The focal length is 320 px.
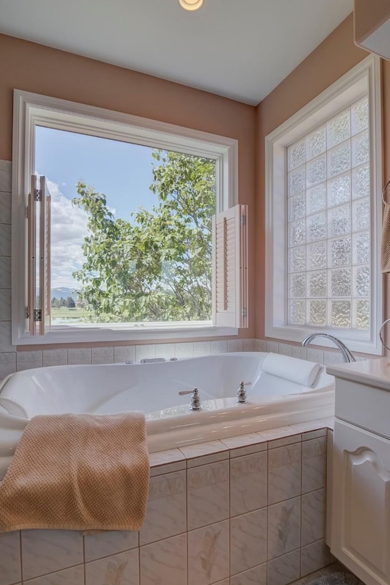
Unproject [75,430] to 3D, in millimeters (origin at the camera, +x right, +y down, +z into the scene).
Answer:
(-394, 456, 1049)

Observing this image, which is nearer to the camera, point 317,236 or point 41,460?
point 41,460

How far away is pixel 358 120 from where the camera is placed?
1961mm

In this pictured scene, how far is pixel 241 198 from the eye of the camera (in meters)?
2.71

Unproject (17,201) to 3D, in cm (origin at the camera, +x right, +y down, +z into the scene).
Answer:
(-112, -57, 206)

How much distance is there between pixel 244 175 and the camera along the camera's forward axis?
2725 millimetres

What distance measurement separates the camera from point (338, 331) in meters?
1.96

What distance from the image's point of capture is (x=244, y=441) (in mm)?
1122

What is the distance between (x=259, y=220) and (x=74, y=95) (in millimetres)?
1606

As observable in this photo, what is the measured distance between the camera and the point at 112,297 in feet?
7.95

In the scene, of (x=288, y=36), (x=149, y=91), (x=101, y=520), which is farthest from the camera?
(x=149, y=91)

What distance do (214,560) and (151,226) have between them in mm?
2113

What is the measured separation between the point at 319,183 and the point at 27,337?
2212 millimetres

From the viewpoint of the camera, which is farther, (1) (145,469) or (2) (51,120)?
(2) (51,120)

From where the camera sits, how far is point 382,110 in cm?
166

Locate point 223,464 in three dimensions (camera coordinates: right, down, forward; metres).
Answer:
(0.10, 0.57, 1.05)

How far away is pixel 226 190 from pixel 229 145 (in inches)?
14.0

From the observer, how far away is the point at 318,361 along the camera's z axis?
206 cm

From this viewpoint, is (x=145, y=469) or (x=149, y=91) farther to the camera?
(x=149, y=91)

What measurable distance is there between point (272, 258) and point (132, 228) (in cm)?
111

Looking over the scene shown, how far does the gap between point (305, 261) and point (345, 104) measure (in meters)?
1.01

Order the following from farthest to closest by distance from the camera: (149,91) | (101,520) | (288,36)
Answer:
(149,91), (288,36), (101,520)

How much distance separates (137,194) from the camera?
253cm
